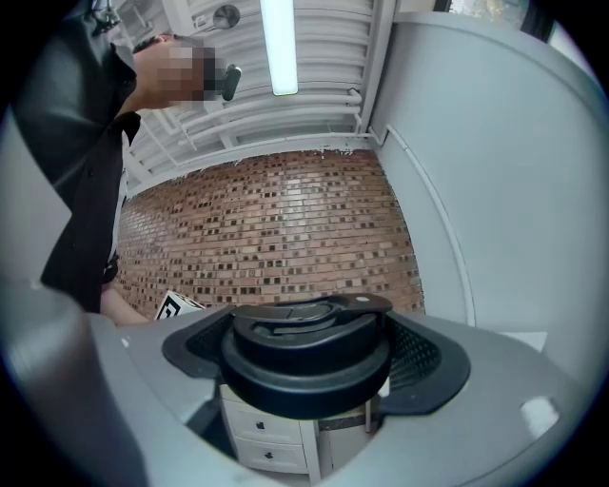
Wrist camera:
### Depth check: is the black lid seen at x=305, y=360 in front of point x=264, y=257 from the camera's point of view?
Yes

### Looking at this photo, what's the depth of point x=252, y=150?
53.6 inches

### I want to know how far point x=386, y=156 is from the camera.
45.6 inches

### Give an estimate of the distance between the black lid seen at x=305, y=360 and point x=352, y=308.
1.6 inches

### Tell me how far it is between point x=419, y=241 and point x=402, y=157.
26.6 inches

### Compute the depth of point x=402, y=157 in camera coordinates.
37.3 inches

